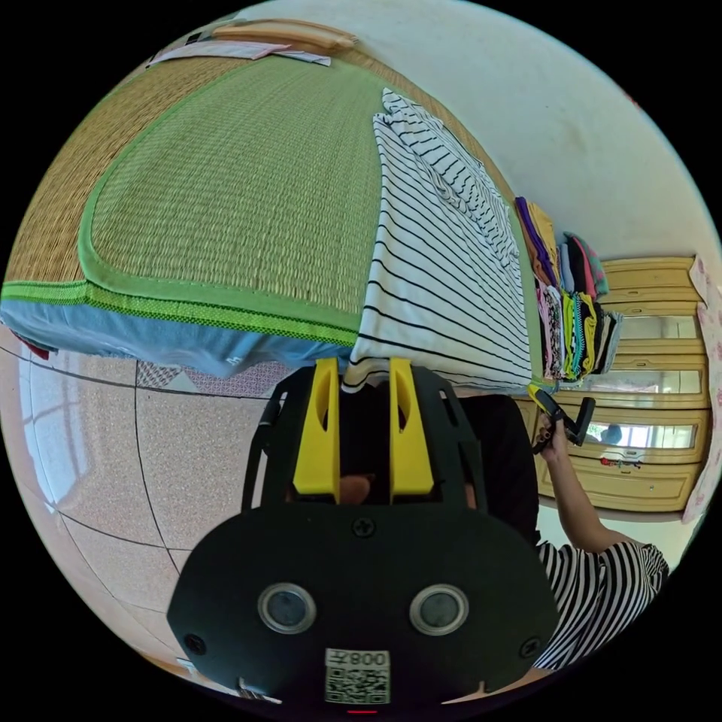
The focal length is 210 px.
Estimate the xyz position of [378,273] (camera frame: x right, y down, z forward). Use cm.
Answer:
(2.0, -11.8, 25.0)

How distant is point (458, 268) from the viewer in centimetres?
38.9

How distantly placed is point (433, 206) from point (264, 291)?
40.3 centimetres

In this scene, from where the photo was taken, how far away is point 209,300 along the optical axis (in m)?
0.151

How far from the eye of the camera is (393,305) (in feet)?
0.888

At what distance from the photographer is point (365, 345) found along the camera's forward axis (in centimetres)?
24.0

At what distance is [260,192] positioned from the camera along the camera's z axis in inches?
6.69

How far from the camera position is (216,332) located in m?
0.176

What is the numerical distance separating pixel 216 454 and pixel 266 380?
40.8 centimetres

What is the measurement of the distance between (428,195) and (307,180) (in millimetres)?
283

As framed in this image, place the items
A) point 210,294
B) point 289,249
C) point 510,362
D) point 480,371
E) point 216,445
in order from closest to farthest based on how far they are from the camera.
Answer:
point 210,294, point 289,249, point 480,371, point 510,362, point 216,445

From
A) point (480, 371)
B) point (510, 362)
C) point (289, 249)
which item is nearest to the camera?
point (289, 249)

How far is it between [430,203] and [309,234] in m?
0.313

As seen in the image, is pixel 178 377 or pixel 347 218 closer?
pixel 347 218

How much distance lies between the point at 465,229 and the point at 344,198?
1.215 ft

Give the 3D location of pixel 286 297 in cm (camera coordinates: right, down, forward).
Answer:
(-7.4, -6.8, 19.1)

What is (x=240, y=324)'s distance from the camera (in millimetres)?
169

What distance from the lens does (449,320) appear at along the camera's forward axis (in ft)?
1.148

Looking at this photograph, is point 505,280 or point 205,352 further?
point 505,280

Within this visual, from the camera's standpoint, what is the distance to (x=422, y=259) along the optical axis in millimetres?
317

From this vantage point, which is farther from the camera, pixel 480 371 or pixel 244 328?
pixel 480 371

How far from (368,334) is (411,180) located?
0.357m

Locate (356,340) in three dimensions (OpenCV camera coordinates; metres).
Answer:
(-0.008, -0.031, 0.238)
